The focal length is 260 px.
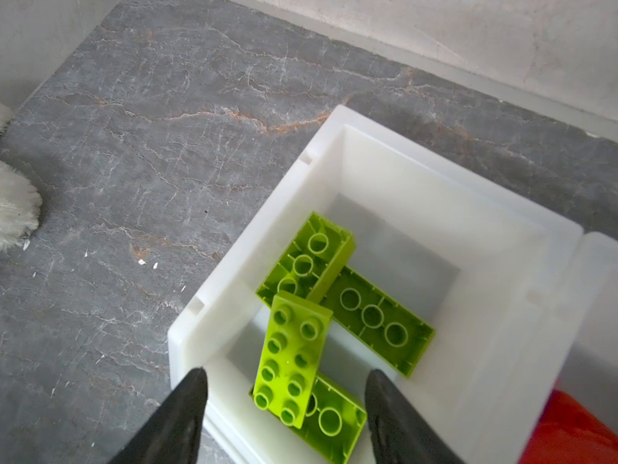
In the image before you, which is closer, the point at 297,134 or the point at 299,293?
the point at 299,293

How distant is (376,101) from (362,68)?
3.8 centimetres

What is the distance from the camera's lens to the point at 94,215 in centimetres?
22.9

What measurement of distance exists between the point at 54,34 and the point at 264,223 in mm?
481

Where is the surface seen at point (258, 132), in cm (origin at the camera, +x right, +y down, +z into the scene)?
(-4.8, -8.7, 23.9)

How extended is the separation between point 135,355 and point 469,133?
311 mm

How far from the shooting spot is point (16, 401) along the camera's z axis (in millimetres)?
187

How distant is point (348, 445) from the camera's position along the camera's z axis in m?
0.14

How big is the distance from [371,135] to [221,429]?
0.17 m

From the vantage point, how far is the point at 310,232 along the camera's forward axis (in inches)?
6.57

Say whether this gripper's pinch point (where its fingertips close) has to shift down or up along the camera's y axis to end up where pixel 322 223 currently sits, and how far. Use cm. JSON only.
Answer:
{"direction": "up", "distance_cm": 5.5}

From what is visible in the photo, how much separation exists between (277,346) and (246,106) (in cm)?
20.9

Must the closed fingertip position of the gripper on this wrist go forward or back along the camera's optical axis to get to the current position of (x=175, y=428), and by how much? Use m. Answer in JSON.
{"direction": "back", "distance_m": 0.033}

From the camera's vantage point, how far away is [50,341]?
19.9 centimetres

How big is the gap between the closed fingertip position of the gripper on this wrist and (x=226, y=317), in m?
0.06

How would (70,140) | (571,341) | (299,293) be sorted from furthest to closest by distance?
(70,140)
(299,293)
(571,341)

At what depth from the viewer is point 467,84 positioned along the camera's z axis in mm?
237

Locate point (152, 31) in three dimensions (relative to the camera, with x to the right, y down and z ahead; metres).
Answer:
(-0.188, -0.226, 0.295)

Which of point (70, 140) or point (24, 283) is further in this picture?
point (70, 140)

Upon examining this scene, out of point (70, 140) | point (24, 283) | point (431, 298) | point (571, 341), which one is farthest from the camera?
point (70, 140)

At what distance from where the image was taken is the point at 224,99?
0.25 m

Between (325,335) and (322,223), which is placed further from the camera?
(322,223)

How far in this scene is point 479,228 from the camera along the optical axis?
13.7 cm

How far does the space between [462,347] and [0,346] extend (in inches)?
13.70

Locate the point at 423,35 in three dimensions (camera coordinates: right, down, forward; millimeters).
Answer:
(106, -172, 252)

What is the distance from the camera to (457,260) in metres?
0.18

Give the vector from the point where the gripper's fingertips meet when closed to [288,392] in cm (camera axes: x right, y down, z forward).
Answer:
(-0.2, 2.9, 4.2)
